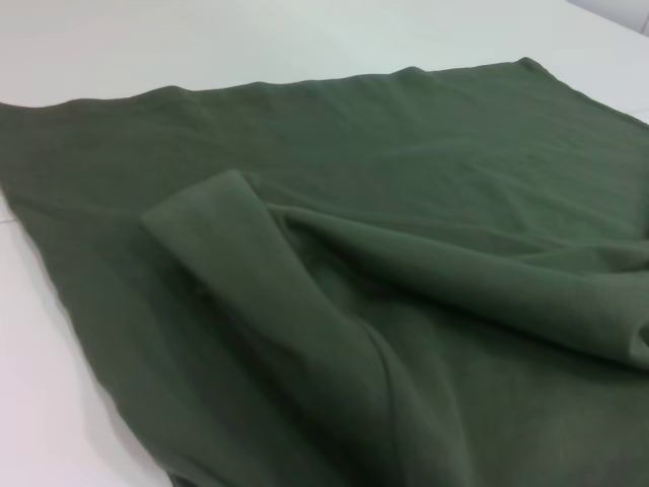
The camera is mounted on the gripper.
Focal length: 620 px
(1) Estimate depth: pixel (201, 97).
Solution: Roughly 0.460 m.
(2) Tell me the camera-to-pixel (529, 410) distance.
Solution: Roughly 0.258 m.
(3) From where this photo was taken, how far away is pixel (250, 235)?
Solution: Roughly 0.315 m.
